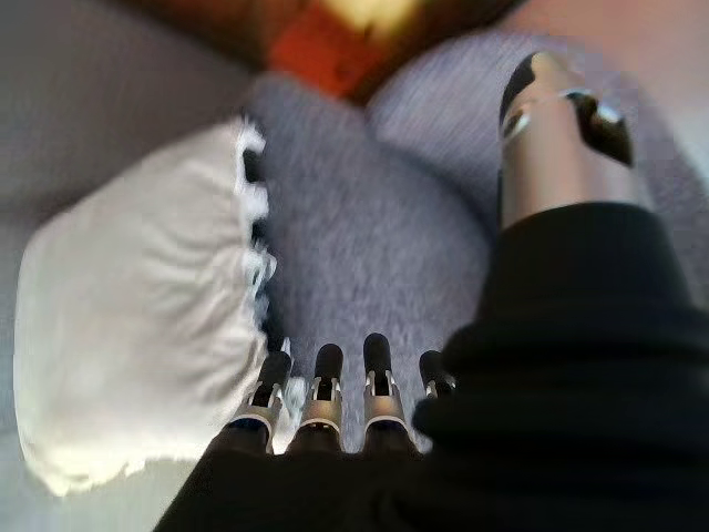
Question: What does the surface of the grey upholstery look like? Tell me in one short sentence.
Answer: It looks like a soft, finely flecked grey fabric.

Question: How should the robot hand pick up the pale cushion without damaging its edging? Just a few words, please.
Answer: Grip the padded body gently

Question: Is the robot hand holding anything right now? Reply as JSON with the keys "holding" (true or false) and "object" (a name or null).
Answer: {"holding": false, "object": null}

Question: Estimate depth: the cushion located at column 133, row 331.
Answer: 12.3 in.

